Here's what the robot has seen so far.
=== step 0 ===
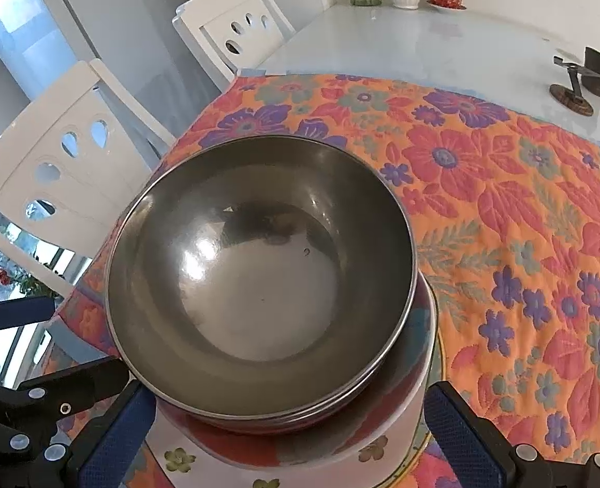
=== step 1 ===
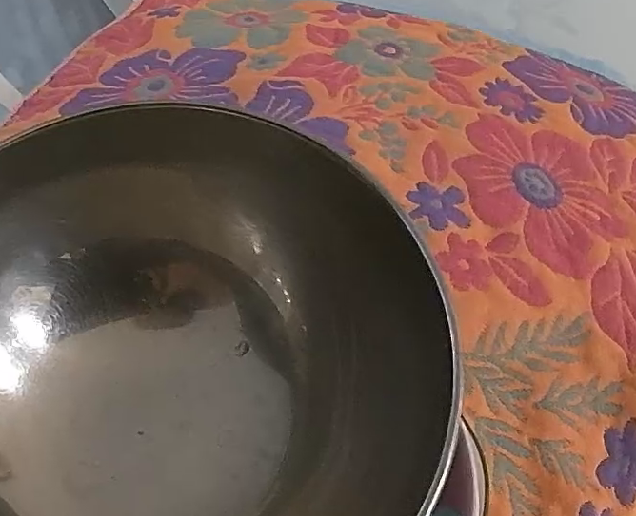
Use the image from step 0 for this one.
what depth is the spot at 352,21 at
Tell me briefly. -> 0.603 m from the camera.
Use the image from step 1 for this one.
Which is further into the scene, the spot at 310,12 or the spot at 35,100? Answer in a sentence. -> I think the spot at 310,12.
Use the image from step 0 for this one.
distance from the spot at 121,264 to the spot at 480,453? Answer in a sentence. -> It comes to 0.140 m.
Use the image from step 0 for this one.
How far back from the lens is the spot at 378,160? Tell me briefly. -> Close to 0.296 m.
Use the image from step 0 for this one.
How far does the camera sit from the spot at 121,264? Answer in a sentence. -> I'd say 0.112 m.
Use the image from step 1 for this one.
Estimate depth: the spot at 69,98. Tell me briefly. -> Approximately 0.332 m.
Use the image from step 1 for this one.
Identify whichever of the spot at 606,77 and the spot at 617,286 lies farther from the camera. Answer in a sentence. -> The spot at 606,77 is further.
